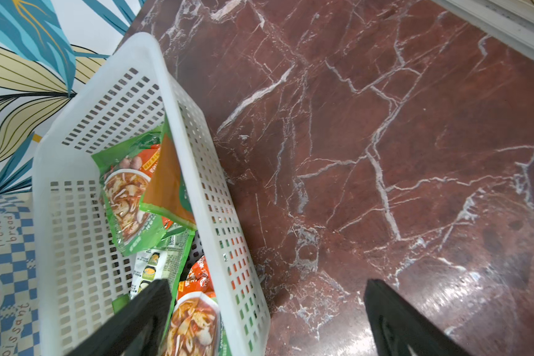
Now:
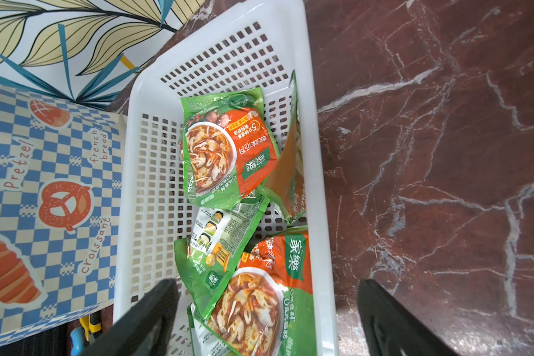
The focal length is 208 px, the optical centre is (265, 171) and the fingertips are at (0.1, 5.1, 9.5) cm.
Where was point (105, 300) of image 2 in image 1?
out of view
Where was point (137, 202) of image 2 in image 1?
[58, 275]
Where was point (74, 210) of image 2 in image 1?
out of view
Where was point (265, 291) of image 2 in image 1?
[202, 310]
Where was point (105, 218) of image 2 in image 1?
[21, 304]
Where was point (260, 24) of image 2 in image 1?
[136, 69]
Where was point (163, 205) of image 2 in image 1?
[92, 268]
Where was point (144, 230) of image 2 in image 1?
[72, 302]
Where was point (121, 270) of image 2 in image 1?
out of view
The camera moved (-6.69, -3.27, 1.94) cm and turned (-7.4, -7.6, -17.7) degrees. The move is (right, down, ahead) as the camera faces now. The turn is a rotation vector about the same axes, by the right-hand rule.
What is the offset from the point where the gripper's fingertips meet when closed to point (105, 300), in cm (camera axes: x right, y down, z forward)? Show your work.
In image 1: out of view, so can't triangulate
Estimated depth ≈ 25.0 cm
Right of the camera ≈ -19.3 cm
Down from the camera ≈ 14.5 cm
Offset = (right, down, depth) - fingertips = (-19.3, 14.5, 25.0) - (0.1, 5.1, 9.5) = (-19.4, 9.4, 15.5) cm
Between the fingers? no
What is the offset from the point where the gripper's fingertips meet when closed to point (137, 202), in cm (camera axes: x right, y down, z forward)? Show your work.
In image 1: (58, 275)
Lens distortion: small
Corrected for the turn = (58, 275) rotated by (7.4, 7.6, 17.7) degrees = (98, 181)
Shift in x = 98 - 137 = -39 px
Pixels from centre = 98 - 265 = -167 px
Depth = (focal length · move right - pixels from centre · move ahead) / shift = (208 · (-6.69) - (-167) · 1.94) / (-39) = (-1391.52 - (-323.98)) / (-39) = -1067.54 / (-39) = 27.4 cm
Right of the camera ≈ -16.9 cm
Down from the camera ≈ 3.8 cm
Offset = (right, down, depth) - fingertips = (-16.9, 3.8, 27.4) - (0.1, 5.1, 9.5) = (-17.0, -1.3, 17.9) cm
Between the fingers? no
